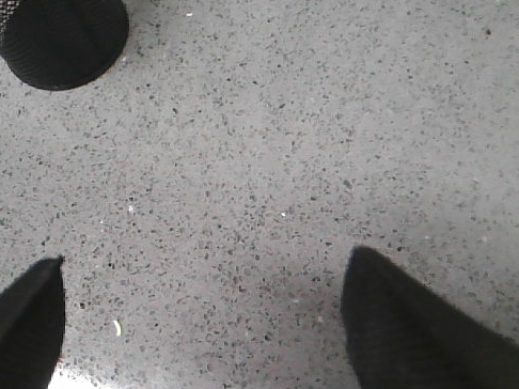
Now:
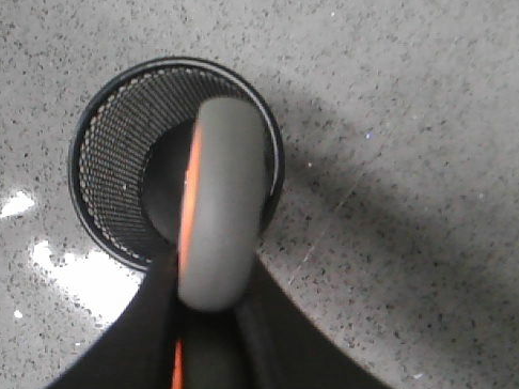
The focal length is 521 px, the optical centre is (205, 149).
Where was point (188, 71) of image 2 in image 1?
out of view
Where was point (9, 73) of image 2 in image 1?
out of view
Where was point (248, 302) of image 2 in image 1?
on the gripper
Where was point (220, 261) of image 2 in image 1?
moved
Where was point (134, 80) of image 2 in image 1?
out of view
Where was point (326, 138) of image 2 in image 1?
out of view
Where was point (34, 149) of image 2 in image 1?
out of view
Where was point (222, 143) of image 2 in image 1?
out of view
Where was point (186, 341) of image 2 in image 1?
on the gripper
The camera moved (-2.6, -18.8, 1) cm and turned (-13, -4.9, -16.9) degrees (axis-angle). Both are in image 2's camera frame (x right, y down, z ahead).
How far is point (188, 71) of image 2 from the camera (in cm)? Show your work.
In image 1: out of view, so can't triangulate
Depth by eye ≈ 23.3 cm
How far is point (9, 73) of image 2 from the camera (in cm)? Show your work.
In image 1: out of view, so can't triangulate
Depth by eye ≈ 33.6 cm
